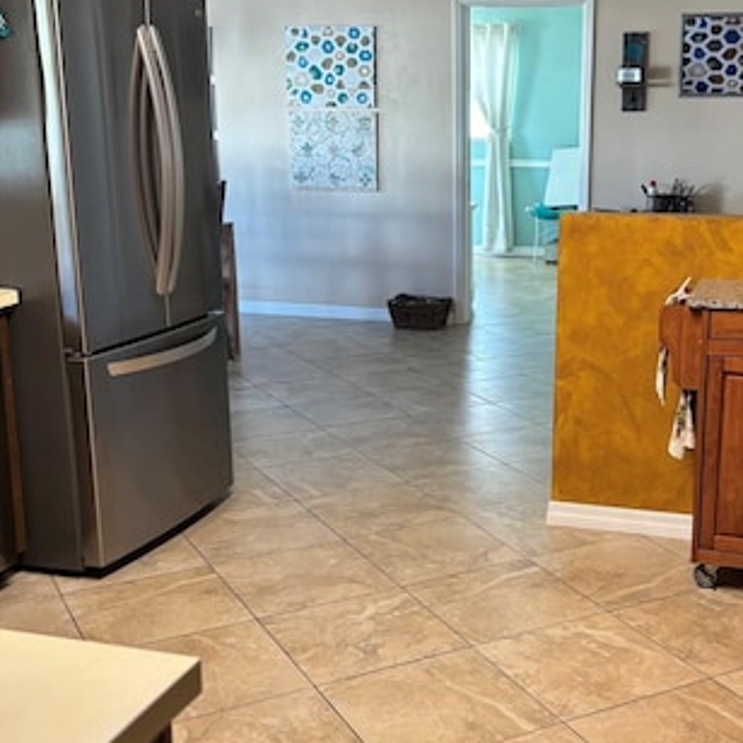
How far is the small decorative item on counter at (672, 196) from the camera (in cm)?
651.2
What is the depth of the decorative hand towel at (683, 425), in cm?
333.4
